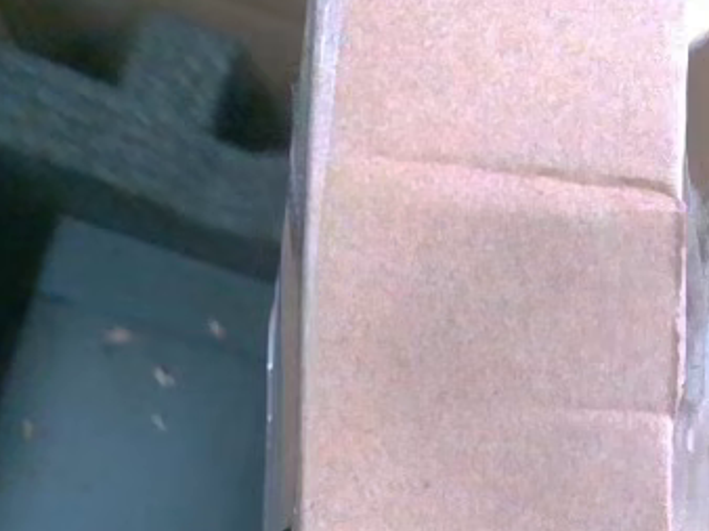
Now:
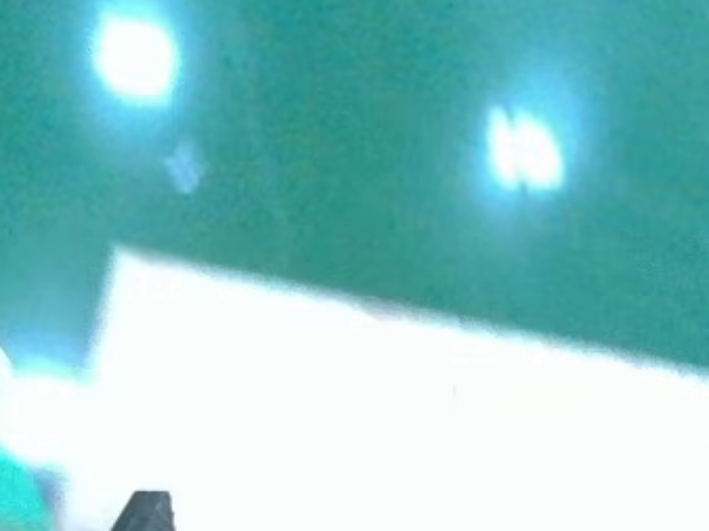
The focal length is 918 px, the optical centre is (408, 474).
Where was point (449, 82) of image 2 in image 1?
out of view
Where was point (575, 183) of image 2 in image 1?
out of view
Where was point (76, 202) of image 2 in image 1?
out of view
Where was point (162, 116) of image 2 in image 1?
out of view
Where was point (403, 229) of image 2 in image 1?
out of view
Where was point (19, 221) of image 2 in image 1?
out of view
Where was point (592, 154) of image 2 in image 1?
out of view
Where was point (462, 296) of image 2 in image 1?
out of view
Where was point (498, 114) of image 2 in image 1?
out of view
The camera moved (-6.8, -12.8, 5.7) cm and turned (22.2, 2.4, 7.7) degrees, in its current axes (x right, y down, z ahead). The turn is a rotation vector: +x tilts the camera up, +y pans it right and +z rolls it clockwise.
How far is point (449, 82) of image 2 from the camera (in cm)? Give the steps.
Same point in image 1: out of view, so can't triangulate
Depth by eye ≈ 55.0 cm
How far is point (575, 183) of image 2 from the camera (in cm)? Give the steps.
Same point in image 1: out of view, so can't triangulate
Depth by eye ≈ 53.6 cm
